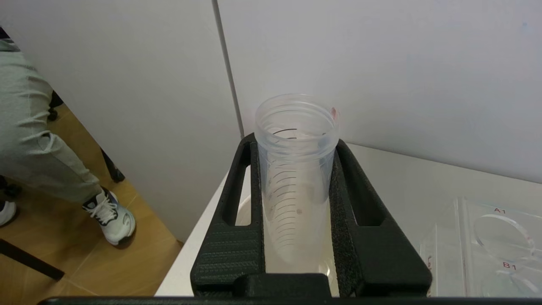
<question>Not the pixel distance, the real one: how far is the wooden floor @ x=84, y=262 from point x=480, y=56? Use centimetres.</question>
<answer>Approximately 133 cm.</answer>
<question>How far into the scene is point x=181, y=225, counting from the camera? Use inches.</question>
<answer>About 36 in.</answer>
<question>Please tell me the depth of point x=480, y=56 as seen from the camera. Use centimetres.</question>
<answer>Depth: 22 cm.</answer>
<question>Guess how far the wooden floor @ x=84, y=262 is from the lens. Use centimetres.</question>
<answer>About 106 cm.</answer>
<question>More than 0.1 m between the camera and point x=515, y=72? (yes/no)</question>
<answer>yes</answer>
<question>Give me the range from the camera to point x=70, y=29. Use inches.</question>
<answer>Its depth is about 15 in.</answer>
